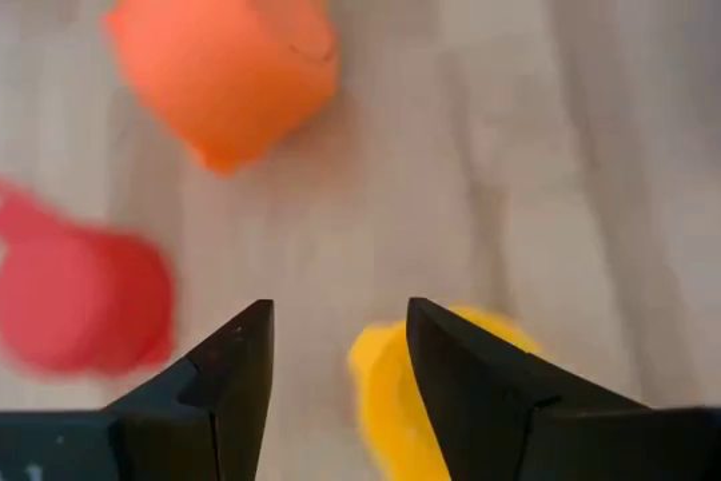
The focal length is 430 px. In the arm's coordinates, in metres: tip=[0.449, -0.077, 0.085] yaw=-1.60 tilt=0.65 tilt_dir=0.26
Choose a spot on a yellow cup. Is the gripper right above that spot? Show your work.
Yellow cup: pixel (407, 400)
Spot straight below the gripper: (361, 335)
Gap right in the picture ~ 0.016 m
Gap up in the picture ~ -0.024 m
Picture right, in the arm's axes = (cos(yaw), sin(yaw)) = (cos(-1.60), sin(-1.60)) = (-0.029, -1.000)
Picture up, in the arm's axes = (-sin(yaw), cos(yaw)) = (1.000, -0.029)
Move = gap right * picture right + gap up * picture up = 0.016 * (-0.029, -1.000) + (-0.024) * (1.000, -0.029) = (-0.024, -0.015) m
Target = tip + move = (0.449, -0.077) + (-0.024, -0.015) = (0.425, -0.092) m
Length of the move = sqrt((-0.024)**2 + (-0.015)**2) = 0.028 m
Lined up (within 0.02 m)? 0.028 >= 0.02, so no
